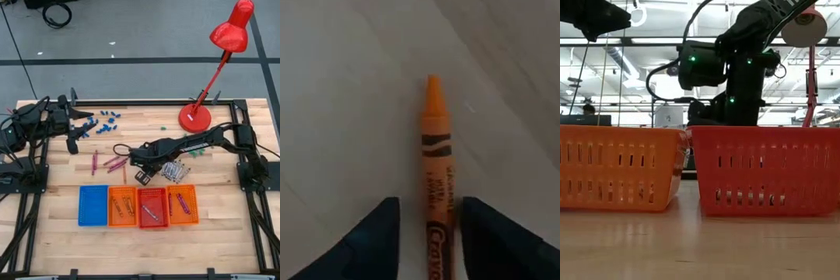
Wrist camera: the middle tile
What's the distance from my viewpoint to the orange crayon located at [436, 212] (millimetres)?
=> 100 millimetres
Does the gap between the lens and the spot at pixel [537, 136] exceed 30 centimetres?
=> Nope
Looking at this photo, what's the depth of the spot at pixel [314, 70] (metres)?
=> 0.099 metres
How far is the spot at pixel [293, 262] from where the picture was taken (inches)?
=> 4.2 inches
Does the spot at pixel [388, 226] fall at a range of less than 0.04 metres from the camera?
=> Nope
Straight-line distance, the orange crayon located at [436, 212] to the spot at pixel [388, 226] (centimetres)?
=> 2.4 centimetres
